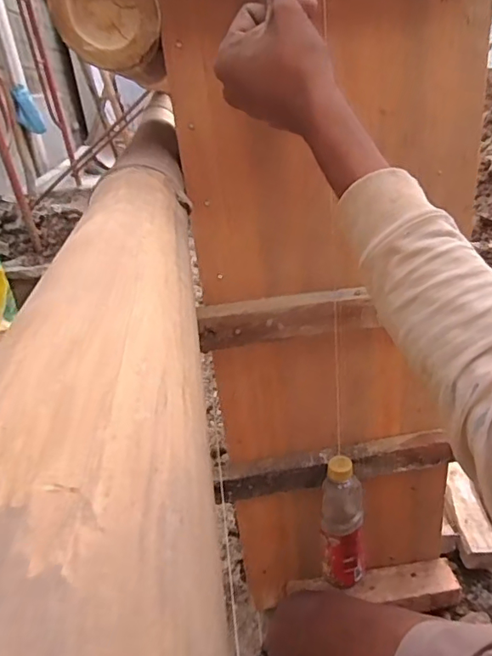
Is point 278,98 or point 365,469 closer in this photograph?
point 278,98

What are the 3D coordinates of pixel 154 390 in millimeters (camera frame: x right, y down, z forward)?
(-21, 16, 128)

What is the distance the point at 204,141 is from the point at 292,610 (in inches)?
21.80

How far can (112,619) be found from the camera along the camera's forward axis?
0.227 feet

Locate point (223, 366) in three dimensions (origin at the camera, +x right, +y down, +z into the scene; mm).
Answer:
(-19, 45, 575)

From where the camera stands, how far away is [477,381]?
0.928 ft

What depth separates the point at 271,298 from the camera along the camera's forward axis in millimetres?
539

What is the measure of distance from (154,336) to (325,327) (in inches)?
15.38

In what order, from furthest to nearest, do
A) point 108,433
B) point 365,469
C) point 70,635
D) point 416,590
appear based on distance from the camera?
point 416,590 → point 365,469 → point 108,433 → point 70,635

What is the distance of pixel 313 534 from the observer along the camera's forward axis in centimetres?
71.7

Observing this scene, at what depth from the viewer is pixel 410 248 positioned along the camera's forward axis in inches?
12.53

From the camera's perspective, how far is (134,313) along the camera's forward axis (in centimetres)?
16.2

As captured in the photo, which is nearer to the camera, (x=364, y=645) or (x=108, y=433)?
(x=108, y=433)

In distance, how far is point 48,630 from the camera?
0.066 m

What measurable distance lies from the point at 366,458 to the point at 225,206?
353 millimetres

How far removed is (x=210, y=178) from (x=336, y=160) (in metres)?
0.161

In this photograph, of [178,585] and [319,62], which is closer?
[178,585]

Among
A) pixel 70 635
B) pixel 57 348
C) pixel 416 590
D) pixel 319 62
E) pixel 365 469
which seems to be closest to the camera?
pixel 70 635

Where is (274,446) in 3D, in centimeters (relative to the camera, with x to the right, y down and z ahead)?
(4.1, 14.9, 62.7)

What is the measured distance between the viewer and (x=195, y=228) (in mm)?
513

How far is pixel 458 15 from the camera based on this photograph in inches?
17.76

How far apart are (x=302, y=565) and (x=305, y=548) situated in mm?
36

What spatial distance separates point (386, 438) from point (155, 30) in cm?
50.7
